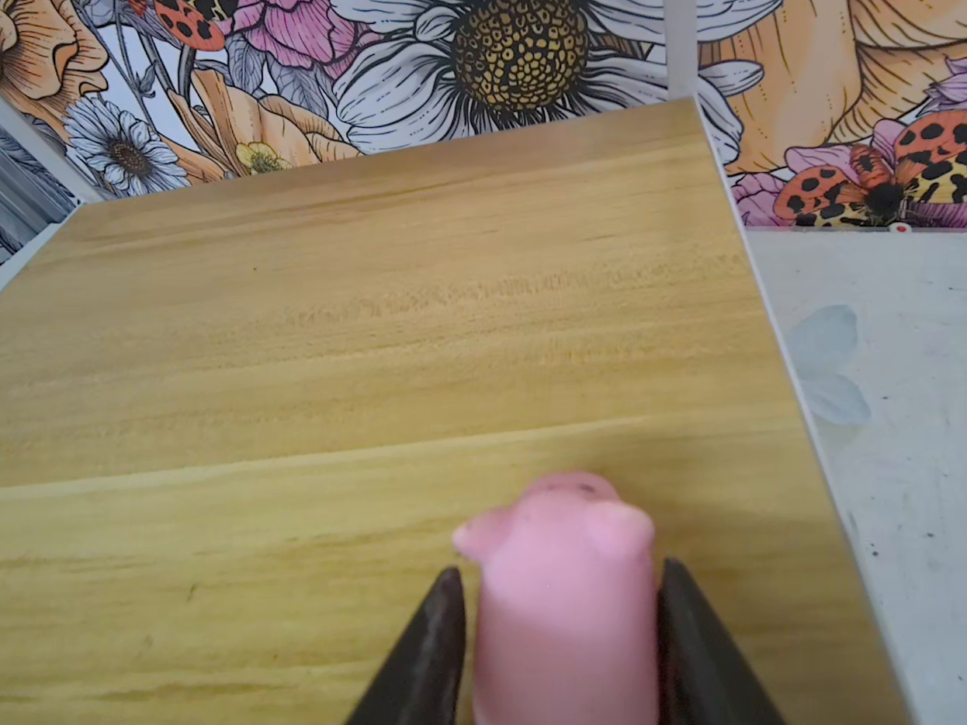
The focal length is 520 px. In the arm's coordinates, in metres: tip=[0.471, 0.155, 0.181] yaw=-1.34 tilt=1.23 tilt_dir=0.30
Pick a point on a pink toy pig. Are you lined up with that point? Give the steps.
Pink toy pig: at (568, 640)
Where the gripper would land if lowered straight down: (555, 594)
Error right in the image: about 0.004 m
Error up in the image: about -0.009 m
Image right, in the arm's axes = (cos(yaw), sin(yaw)) = (cos(-1.34), sin(-1.34)) = (0.229, -0.973)
Image up, in the arm's axes = (-sin(yaw), cos(yaw)) = (0.973, 0.229)
Move = error right * image right + error up * image up = 0.004 * (0.229, -0.973) + (-0.009) * (0.973, 0.229) = (-0.008, -0.006) m
Goal = tip + move = (0.471, 0.155) + (-0.008, -0.006) = (0.463, 0.149) m
Distance to move = sqrt((-0.008)^2 + (-0.006)^2) = 0.010 m
Lined up (within 0.02 m)? 0.010 < 0.02, so yes
